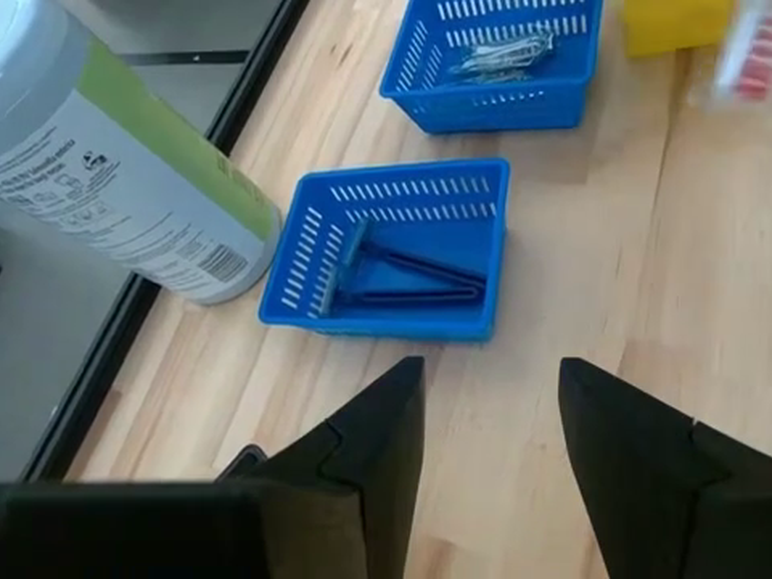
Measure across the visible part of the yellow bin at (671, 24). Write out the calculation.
Real size ≈ 6.6 cm
Edges: (626, 28), (726, 28)
Size in the image = 726 - 626 = 100 px
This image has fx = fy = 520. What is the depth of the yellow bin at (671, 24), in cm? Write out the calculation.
Distance from the camera = focal length × real size / size in the image = 520 × 6.6 / 100 = 34.3 cm
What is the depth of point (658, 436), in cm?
7.0
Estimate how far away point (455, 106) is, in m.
0.376
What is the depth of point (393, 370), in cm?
10.1
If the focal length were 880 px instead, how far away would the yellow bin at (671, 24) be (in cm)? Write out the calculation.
Distance from the camera = focal length × real size / size in the image = 880 × 6.6 / 100 = 58.1 cm
